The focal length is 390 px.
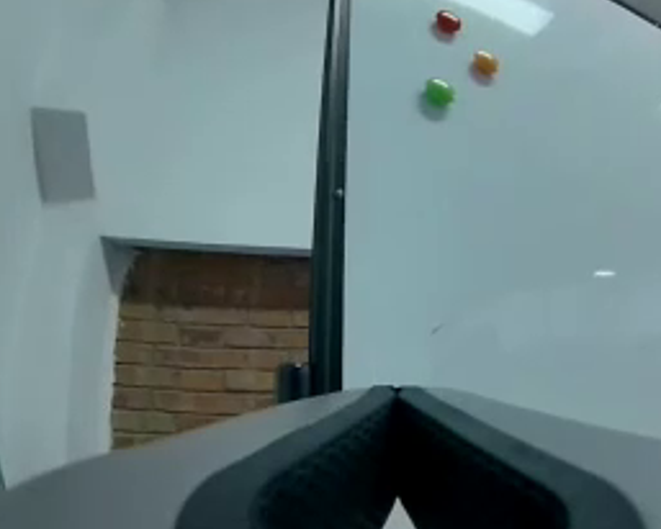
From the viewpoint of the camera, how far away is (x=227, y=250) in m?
1.01

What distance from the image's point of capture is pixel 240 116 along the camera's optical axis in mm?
1045

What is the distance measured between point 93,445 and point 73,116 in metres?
0.76

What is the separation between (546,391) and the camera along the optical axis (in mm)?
264

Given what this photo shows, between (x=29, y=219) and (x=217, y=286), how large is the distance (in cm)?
49.5

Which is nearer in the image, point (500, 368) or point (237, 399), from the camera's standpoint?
point (500, 368)

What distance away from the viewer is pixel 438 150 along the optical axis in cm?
29.5

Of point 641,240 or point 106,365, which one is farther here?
point 106,365

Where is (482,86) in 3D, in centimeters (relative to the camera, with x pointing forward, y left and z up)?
(32.4, -14.3, 17.0)

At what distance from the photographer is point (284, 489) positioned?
0.07m

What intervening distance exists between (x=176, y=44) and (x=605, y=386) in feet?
4.30

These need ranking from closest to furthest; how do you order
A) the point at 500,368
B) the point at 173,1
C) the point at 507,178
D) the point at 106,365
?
the point at 500,368 < the point at 507,178 < the point at 106,365 < the point at 173,1

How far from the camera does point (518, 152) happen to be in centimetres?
31.3

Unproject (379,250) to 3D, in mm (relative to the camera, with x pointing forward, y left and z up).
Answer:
(265, -33, 9)

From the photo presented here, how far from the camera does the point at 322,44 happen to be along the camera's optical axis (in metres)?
1.15

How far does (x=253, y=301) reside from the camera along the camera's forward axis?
1079 mm

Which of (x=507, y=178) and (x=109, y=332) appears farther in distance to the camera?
(x=109, y=332)

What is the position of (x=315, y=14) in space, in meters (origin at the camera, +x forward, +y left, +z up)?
(1.172, 0.076, 0.857)

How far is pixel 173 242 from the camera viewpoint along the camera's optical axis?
3.149 feet

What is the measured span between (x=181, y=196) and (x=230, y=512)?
3.325ft

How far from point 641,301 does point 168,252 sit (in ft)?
3.51

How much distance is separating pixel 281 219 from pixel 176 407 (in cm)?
55.6

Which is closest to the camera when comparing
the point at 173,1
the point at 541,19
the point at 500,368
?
the point at 500,368
